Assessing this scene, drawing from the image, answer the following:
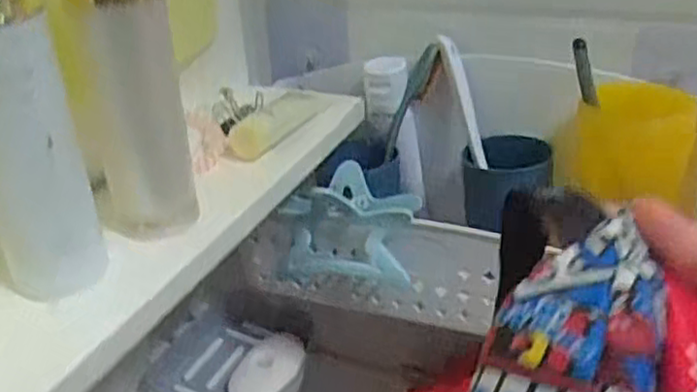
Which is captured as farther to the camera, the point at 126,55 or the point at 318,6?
the point at 318,6

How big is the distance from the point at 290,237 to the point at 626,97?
247 millimetres

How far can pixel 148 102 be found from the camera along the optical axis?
0.345m

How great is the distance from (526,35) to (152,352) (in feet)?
1.184

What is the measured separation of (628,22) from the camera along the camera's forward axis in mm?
453

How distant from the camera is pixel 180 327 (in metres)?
0.549

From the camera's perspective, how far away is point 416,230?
448 millimetres

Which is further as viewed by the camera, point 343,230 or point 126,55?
point 343,230

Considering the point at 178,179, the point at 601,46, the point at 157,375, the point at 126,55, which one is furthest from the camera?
the point at 157,375

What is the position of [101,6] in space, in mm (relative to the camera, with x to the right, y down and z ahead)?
(-112, -86, 315)

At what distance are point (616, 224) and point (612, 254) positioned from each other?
0.012 meters

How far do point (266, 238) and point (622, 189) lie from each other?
247mm

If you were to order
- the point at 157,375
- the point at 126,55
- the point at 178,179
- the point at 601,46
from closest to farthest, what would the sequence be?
the point at 126,55 → the point at 178,179 → the point at 601,46 → the point at 157,375

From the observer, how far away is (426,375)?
62.2cm

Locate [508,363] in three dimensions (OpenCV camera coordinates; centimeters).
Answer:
(4.1, 4.4, 18.0)

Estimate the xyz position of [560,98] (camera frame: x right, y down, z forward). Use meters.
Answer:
(0.150, -0.069, 0.489)

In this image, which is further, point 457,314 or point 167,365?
point 167,365

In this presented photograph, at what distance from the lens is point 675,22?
440mm

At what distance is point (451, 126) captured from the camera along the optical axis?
0.513 metres

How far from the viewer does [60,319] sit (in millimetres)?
331

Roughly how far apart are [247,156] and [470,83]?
0.174 m

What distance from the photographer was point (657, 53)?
45.1 cm

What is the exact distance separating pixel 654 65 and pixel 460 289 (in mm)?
195
